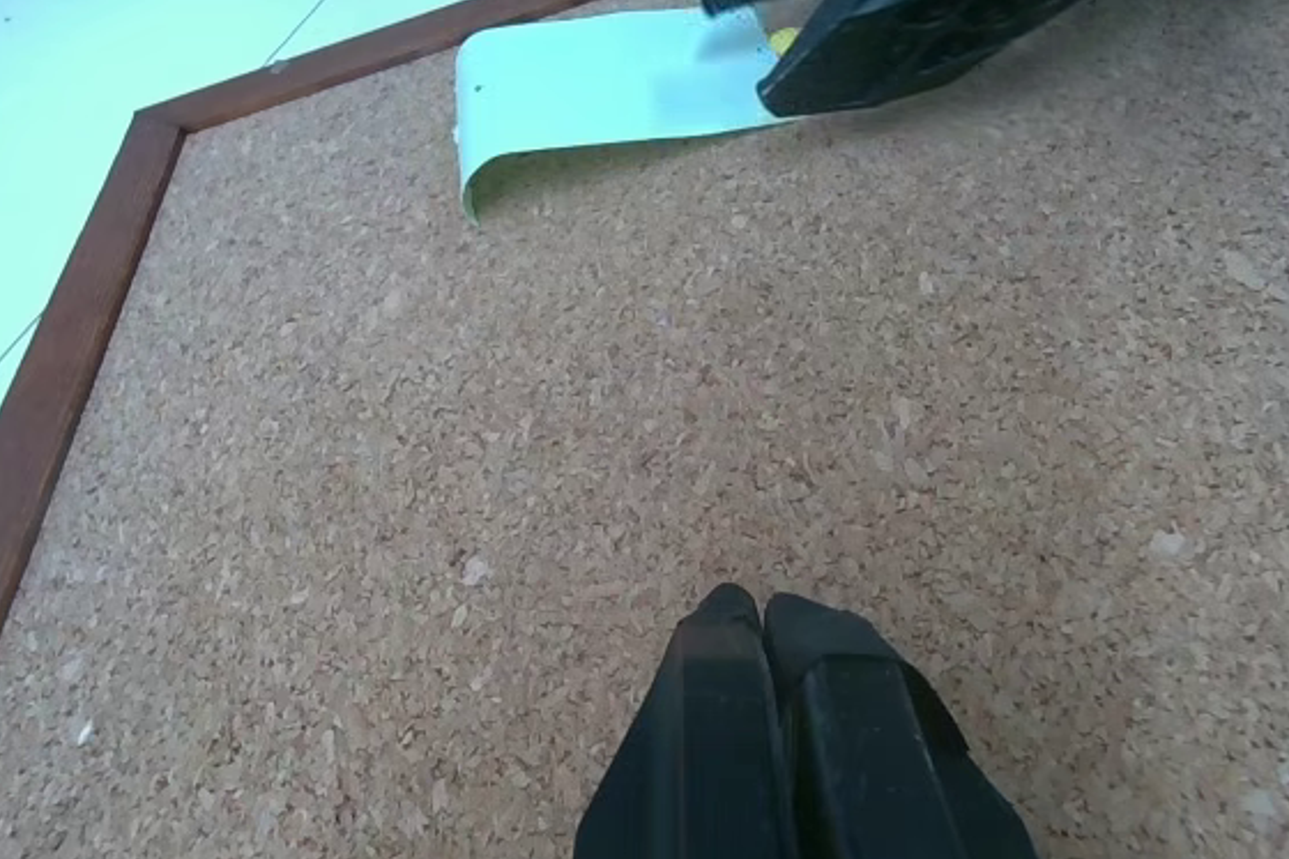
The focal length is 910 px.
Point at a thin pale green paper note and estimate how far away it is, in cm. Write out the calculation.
Location: (641, 72)
Endpoints: (456, 131), (766, 35)
Apparent size = √((766 - 456)² + (131 - 35)²) = 325 px
Actual size ≈ 6.7 cm
Distance from the camera = focal length × actual size / apparent size = 910 × 6.7 / 325 = 18.8 cm
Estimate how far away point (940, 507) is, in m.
0.113
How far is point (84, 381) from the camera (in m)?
0.174
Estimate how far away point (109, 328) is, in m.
0.184
